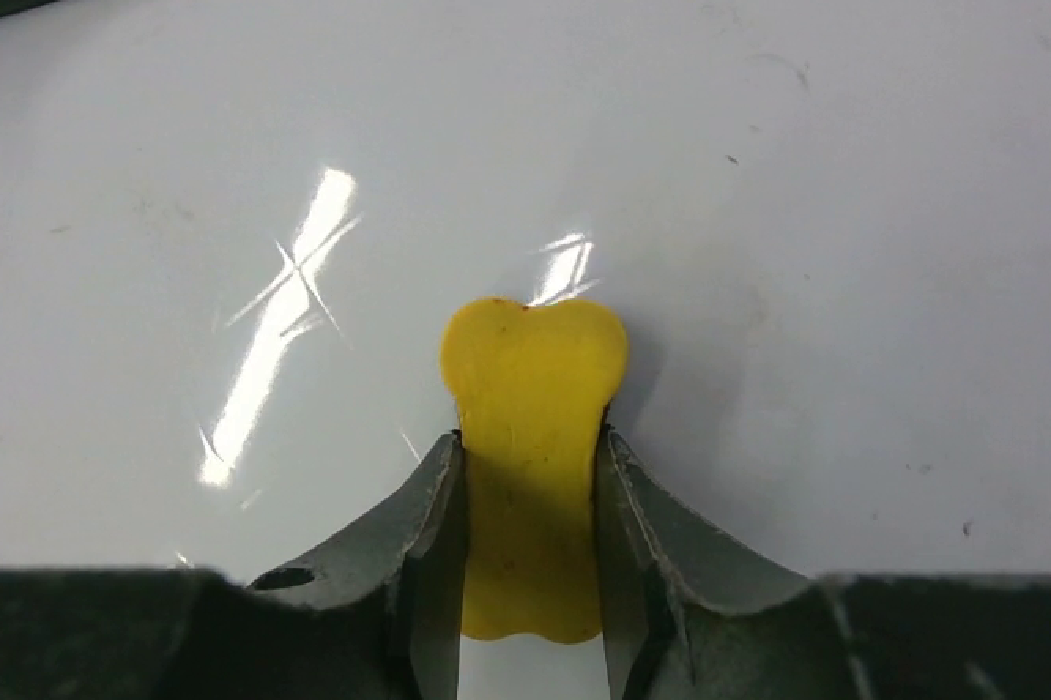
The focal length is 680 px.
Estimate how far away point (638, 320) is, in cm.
15.4
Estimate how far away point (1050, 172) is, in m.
0.15
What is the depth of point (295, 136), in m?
0.16
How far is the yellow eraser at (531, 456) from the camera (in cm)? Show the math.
Physical span ≈ 6.8 cm
Edge pixels: (528, 630), (534, 307)
Apparent span = √((534 − 528)² + (630 − 307)²) = 323 px
Distance from the camera = focal length × physical span ÷ apparent span = 680 × 6.8 ÷ 323 = 14.3 cm
